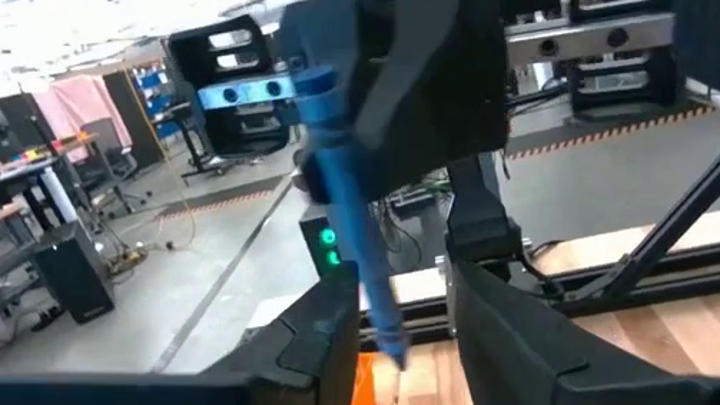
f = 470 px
(1) Where along the depth axis is pixel (129, 254), counting from the camera? No need to be exact.
Solution: 4.0 metres
(2) Which is more close to camera, pixel (686, 213) or the blue crayon located at (345, 208)?
Solution: The blue crayon located at (345, 208)
(3) depth from camera for pixel (70, 23)
No need to be exact.
Solution: 4.7 metres
